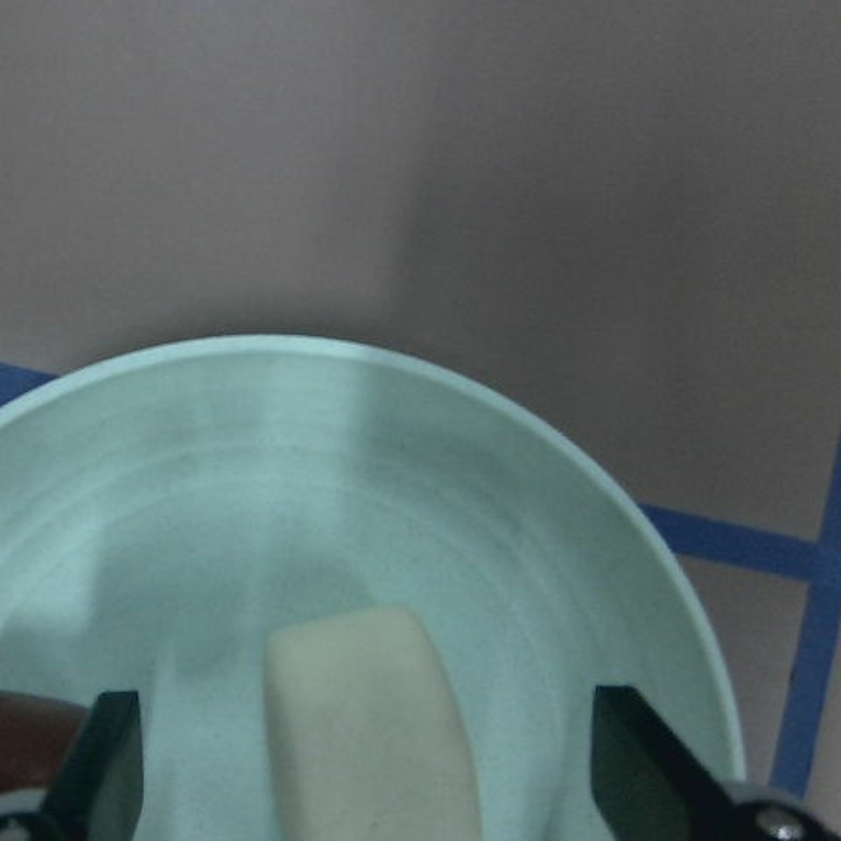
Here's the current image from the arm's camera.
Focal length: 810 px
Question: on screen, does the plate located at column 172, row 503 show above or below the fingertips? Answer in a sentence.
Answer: The plate located at column 172, row 503 appears above the fingertips in the picture.

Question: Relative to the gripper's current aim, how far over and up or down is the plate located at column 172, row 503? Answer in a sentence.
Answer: The lateral and vertical move bringing the gripper in line with the plate located at column 172, row 503 is 0.040 m left and 0.038 m up.

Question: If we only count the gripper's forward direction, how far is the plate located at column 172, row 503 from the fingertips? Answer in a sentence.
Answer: Only counting the approach direction, the plate located at column 172, row 503 is forward of the fingertip plane by 0.023 m.

